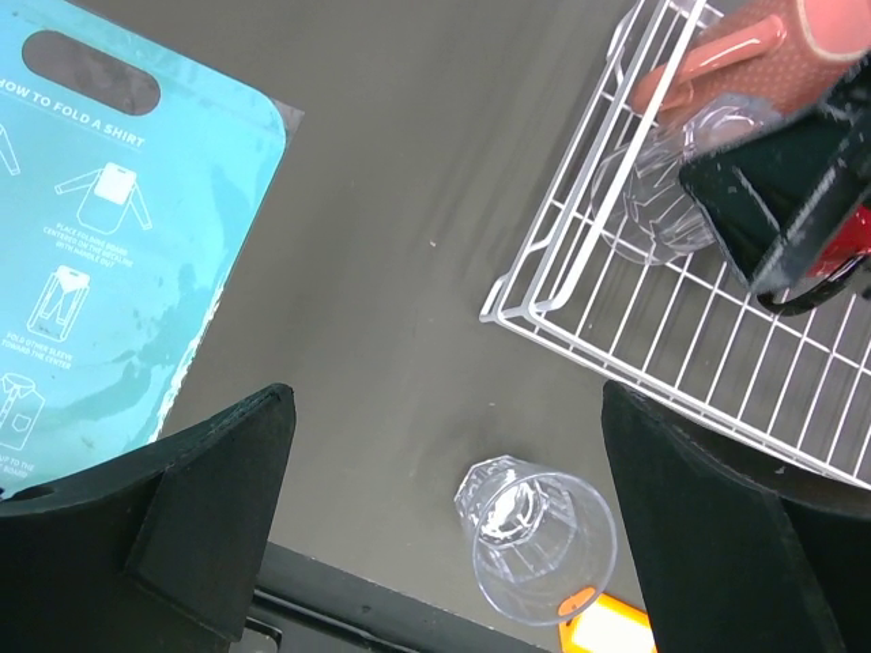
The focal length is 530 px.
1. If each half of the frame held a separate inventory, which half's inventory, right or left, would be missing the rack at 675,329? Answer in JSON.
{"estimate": "left"}
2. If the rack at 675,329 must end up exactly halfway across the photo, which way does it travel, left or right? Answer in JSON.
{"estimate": "left"}
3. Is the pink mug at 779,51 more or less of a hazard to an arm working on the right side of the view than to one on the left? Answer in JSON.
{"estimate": "more"}
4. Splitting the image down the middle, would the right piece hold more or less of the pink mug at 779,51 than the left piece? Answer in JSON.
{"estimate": "more"}
